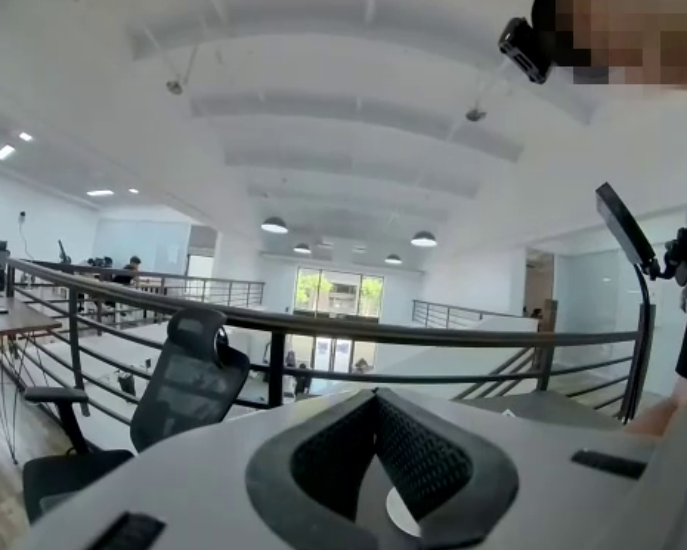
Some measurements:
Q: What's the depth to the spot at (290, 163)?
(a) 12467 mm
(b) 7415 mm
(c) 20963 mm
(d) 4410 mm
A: d
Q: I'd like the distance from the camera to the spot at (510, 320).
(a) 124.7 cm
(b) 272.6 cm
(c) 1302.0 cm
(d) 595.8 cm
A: b
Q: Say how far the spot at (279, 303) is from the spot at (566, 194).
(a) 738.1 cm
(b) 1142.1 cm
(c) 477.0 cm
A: a
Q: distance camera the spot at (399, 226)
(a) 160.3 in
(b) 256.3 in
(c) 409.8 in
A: b
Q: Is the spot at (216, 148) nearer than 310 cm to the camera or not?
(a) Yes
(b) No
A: b
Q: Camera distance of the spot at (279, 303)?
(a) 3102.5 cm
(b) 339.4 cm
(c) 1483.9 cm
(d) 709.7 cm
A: d
